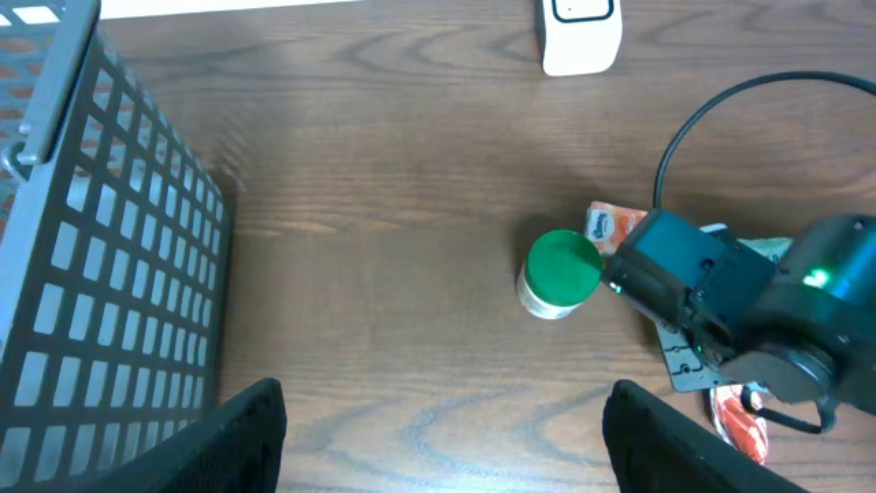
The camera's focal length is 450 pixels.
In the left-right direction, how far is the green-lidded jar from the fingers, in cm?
10.0 cm to the right
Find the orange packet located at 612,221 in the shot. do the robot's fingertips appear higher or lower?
lower
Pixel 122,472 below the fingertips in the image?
yes
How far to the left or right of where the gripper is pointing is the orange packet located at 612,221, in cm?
17.8 cm to the right
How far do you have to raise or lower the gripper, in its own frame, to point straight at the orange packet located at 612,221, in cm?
10.8 cm down
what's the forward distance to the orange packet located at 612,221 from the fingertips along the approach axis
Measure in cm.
35.8 cm
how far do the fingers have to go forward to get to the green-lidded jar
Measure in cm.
26.1 cm
